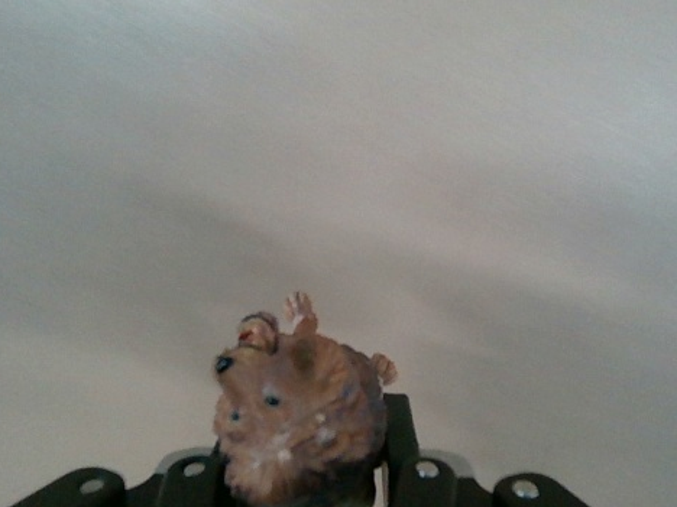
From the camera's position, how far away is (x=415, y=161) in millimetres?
225

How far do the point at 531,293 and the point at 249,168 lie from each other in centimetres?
13.0

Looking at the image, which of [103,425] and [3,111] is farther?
[103,425]

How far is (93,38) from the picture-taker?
229 mm

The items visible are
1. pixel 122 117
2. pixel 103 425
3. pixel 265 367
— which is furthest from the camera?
pixel 103 425

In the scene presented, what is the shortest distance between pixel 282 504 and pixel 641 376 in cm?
19.3

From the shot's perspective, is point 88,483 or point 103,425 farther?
point 103,425

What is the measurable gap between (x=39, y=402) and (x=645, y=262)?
0.938 feet

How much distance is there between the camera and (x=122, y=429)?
0.28m

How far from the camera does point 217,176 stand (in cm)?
23.8

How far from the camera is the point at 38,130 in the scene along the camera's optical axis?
0.24 m

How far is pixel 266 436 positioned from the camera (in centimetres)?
10.6

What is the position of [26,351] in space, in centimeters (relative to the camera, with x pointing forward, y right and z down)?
(27.3, -14.9, 4.7)

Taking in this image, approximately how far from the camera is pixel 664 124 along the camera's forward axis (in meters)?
0.21

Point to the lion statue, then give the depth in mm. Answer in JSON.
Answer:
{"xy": [300, 422], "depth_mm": 107}

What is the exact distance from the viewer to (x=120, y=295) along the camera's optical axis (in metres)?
0.26

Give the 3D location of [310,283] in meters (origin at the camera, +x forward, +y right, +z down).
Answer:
(0.245, -0.012, 0.013)

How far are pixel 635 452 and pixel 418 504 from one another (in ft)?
0.61
